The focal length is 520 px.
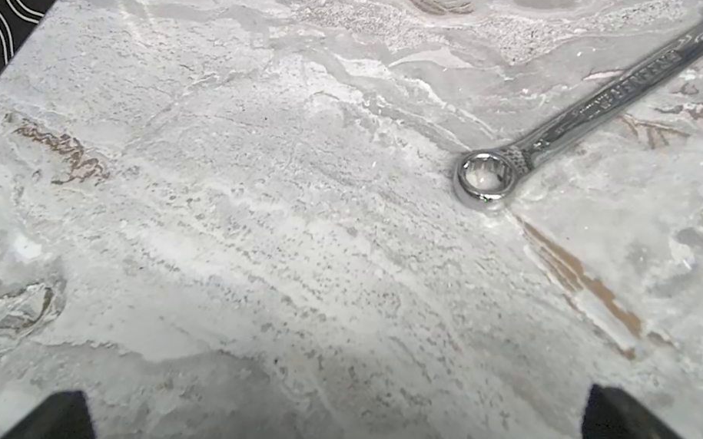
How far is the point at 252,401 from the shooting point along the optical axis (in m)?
0.169

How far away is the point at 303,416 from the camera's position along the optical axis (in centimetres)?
16.5

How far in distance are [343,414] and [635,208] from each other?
118 mm

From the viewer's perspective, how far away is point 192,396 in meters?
0.173

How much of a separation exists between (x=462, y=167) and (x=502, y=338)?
0.194 feet

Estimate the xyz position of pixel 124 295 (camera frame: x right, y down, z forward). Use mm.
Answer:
(-84, 24, 195)

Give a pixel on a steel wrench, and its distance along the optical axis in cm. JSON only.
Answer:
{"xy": [631, 89], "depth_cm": 20.8}

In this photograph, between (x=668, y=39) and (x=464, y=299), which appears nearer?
(x=464, y=299)

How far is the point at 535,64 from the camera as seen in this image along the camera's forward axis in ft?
0.736

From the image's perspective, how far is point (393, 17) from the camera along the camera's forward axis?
257 millimetres

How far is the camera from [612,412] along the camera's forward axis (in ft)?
0.308

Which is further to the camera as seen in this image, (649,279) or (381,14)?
(381,14)

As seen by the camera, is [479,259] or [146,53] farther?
[146,53]

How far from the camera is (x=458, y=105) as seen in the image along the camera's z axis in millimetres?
219

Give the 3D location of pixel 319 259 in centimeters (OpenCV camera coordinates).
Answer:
(-1.2, 1.2, 19.1)

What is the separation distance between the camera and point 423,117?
0.717 feet

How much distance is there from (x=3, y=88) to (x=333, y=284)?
0.224 metres

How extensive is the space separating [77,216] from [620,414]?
0.206 metres
